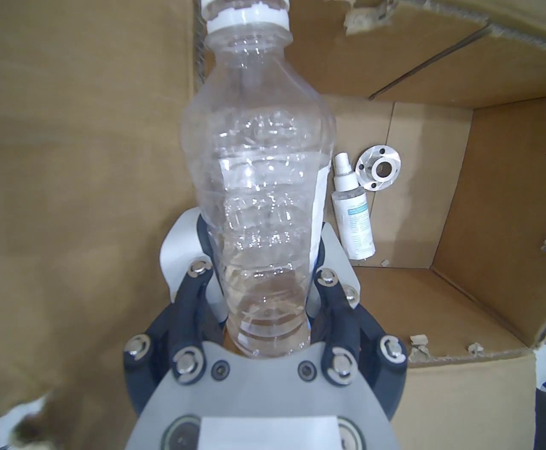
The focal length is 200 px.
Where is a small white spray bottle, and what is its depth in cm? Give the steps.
Pixel: (349, 200)
Edges: (341, 153), (359, 259)
Apparent span = sqrt((359 - 341)^2 + (259 - 153)^2) = 108 px
Physical span ≈ 14.9 cm
Distance = focal length * physical span / apparent span = 200 * 14.9 / 108 = 27.6 cm
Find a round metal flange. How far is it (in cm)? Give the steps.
Pixel: (378, 166)
Edges: (356, 173), (400, 161)
Apparent span = sqrt((400 - 356)^2 + (173 - 161)^2) = 46 px
Physical span ≈ 5.9 cm
Distance = focal length * physical span / apparent span = 200 * 5.9 / 46 = 25.7 cm
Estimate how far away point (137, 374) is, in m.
0.061
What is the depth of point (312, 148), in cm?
7.8
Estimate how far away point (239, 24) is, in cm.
6.6
